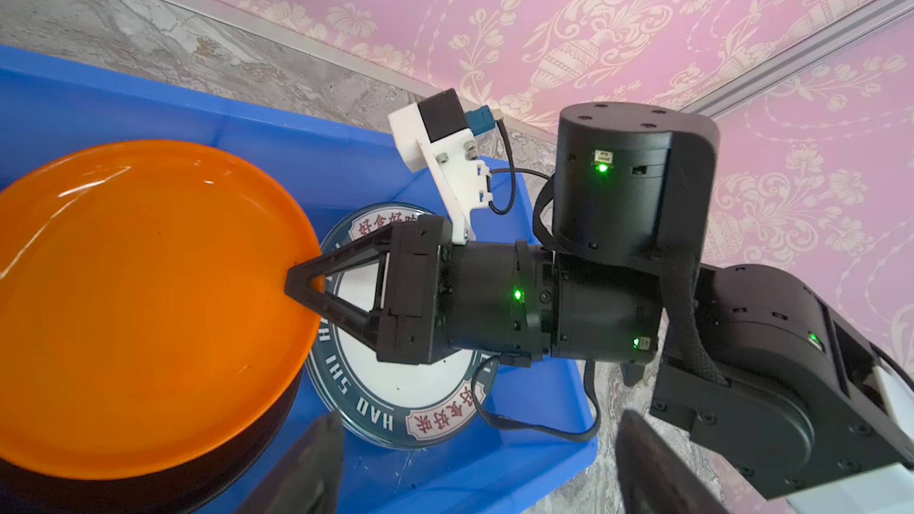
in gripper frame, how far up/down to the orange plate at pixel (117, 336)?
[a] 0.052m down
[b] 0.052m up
[a]

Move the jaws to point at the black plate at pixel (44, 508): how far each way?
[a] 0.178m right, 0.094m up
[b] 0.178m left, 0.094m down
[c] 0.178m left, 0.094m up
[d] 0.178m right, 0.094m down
[b]

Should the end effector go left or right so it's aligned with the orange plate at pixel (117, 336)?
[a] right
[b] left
[b]

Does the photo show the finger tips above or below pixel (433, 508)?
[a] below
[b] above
[b]

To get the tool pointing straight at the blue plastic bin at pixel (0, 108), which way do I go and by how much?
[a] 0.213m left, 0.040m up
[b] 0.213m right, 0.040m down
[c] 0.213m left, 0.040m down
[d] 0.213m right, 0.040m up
[a]

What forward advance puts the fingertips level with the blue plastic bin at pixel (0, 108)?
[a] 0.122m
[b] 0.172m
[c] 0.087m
[a]

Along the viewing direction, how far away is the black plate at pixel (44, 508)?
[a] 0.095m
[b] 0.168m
[b]

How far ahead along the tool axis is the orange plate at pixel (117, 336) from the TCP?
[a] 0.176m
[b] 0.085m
[b]

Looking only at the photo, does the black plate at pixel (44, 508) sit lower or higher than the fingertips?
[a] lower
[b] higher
[a]

